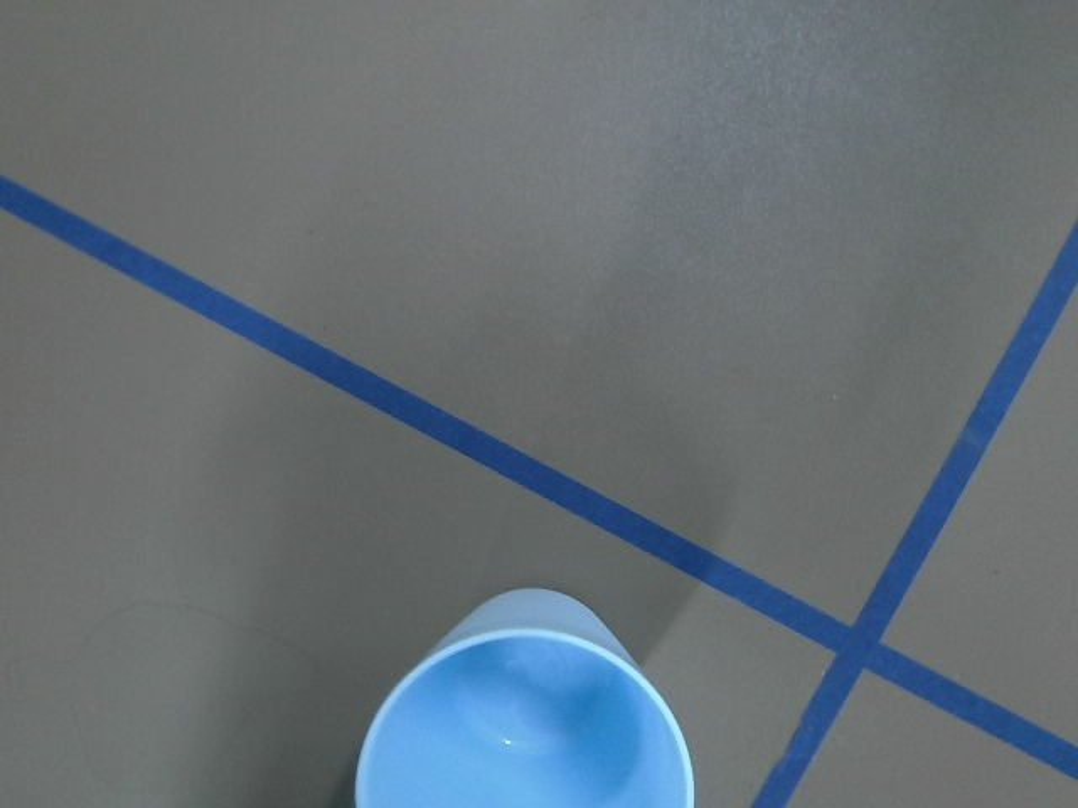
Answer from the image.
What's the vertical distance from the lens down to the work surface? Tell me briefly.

It's 256 mm up.

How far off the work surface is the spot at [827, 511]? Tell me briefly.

Its height is 0 mm.

